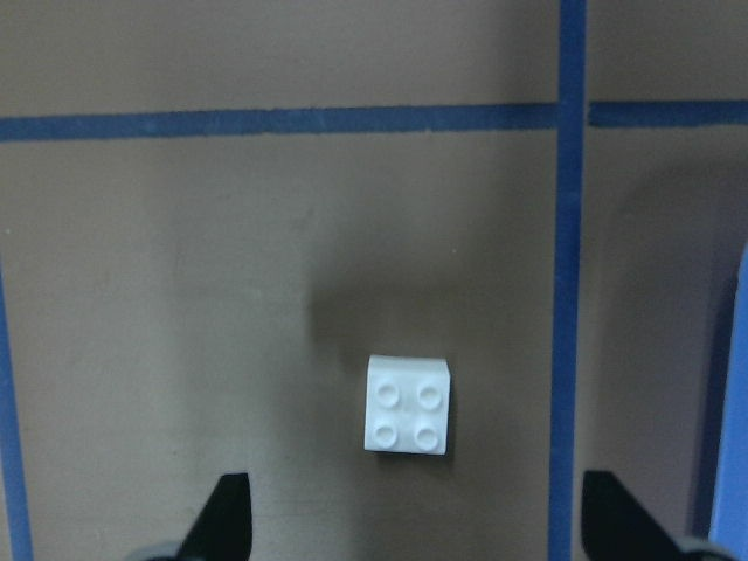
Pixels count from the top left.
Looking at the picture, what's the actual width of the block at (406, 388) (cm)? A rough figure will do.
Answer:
3
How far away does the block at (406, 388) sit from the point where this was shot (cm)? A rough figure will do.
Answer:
21
